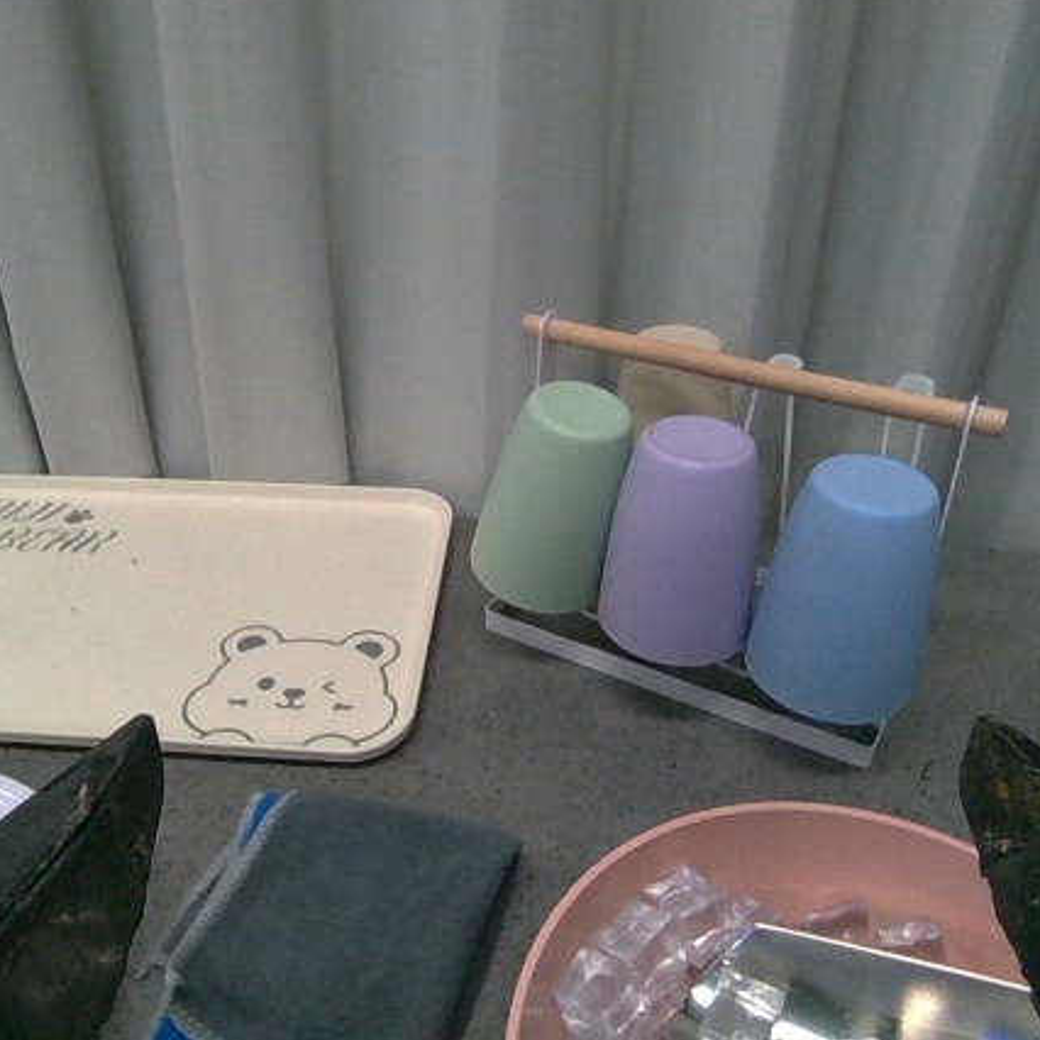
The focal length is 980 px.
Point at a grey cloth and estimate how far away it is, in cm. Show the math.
Location: (323, 958)
Edge pixels: (186, 904), (473, 993)
Size in the image = √((473 − 186)² + (993 − 904)²) = 300 px
Actual size ≈ 12.5 cm
Distance from the camera = focal length × actual size ÷ size in the image = 980 × 12.5 ÷ 300 = 40.8 cm
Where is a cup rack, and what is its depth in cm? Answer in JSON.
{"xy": [718, 689], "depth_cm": 51.8}
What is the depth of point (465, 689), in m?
0.549
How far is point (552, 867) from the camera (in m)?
0.439
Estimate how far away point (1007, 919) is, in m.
0.092
